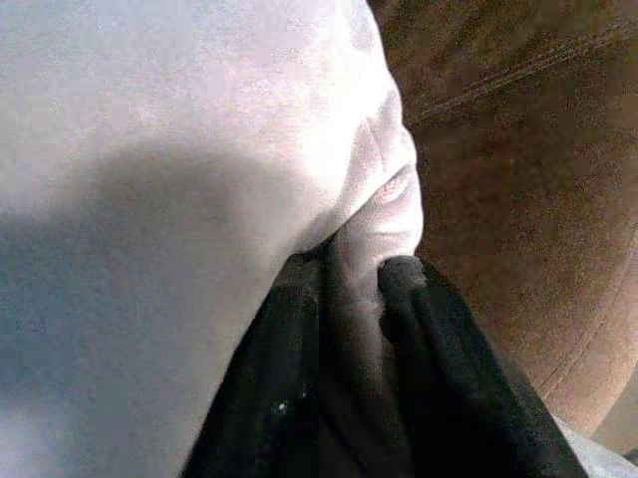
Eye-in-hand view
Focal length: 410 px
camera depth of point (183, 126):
7.3 cm
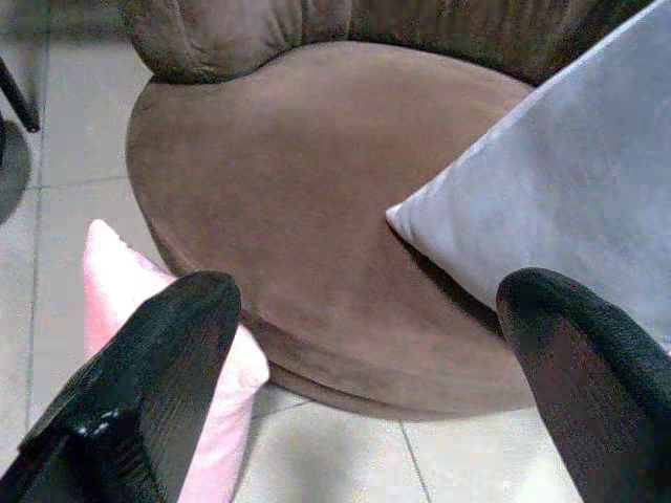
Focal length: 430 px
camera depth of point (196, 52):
52.8 cm
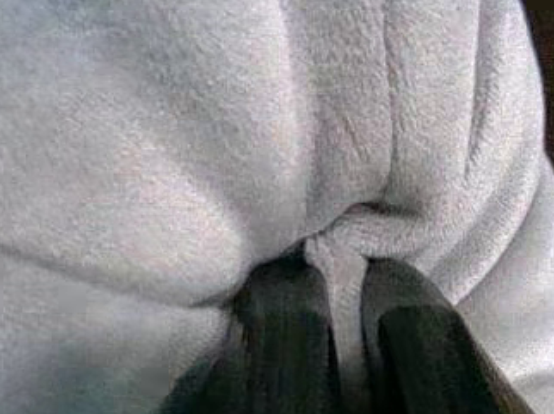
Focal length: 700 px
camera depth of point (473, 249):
10.8 cm
